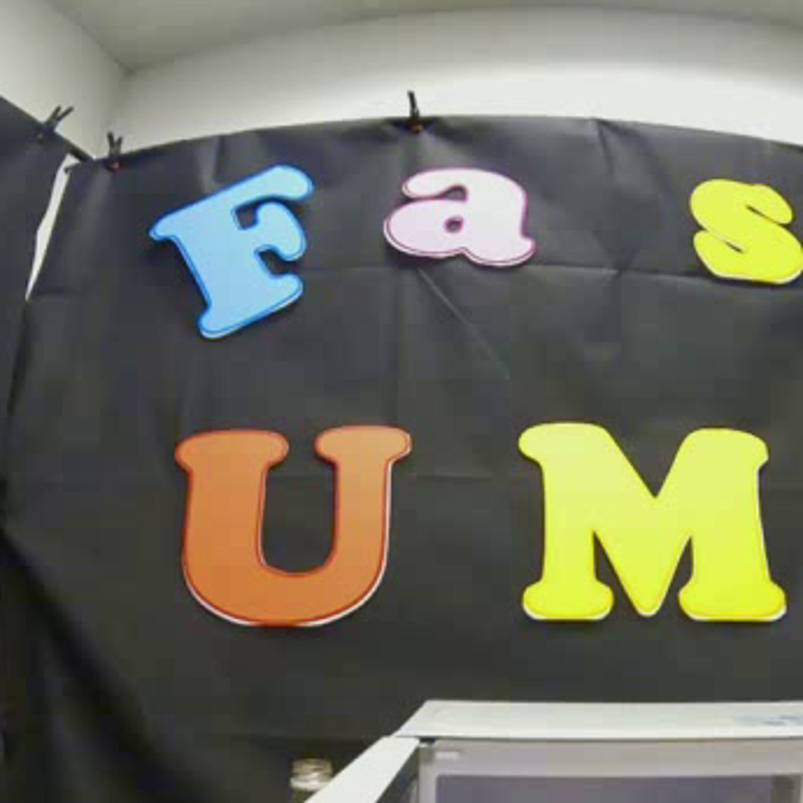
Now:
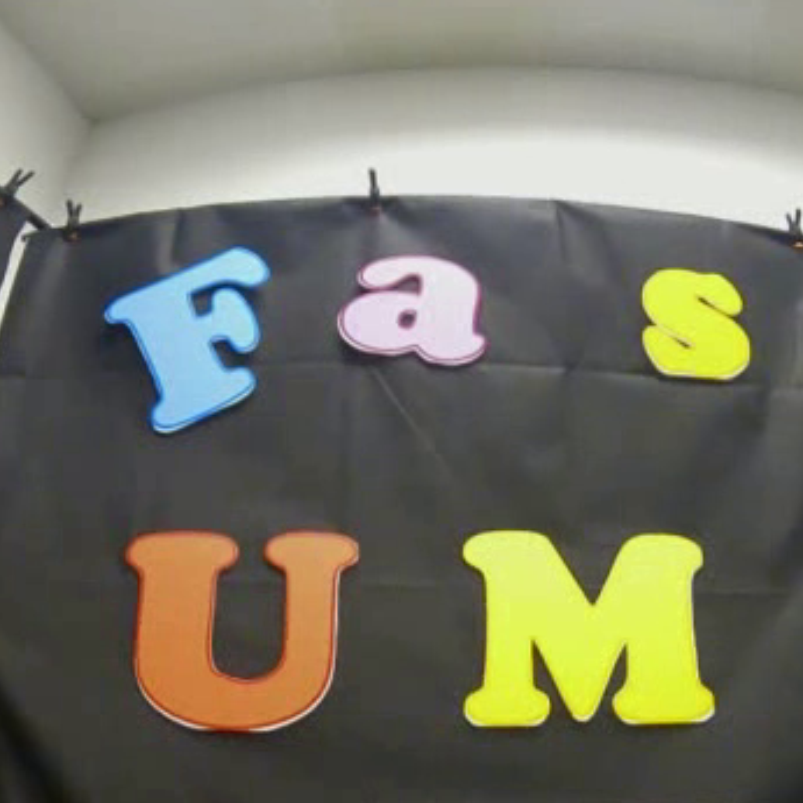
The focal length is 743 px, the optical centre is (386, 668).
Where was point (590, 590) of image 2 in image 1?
[651, 481]
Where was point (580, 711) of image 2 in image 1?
[645, 605]
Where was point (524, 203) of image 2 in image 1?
[565, 121]
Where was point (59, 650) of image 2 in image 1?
[108, 552]
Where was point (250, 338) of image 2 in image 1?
[296, 247]
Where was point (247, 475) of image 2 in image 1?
[296, 375]
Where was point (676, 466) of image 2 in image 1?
[735, 363]
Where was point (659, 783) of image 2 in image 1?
[728, 679]
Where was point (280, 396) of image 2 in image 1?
[328, 300]
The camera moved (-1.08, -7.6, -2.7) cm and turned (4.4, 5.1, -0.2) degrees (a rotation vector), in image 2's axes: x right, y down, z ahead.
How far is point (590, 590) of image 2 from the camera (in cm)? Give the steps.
Match in image 1: (651, 481)
Lens distortion: too large to triangulate
Depth ~ 94.0 cm
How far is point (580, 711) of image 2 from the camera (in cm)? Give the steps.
Match in image 1: (645, 605)
Lens distortion: too large to triangulate
Depth ~ 91.9 cm
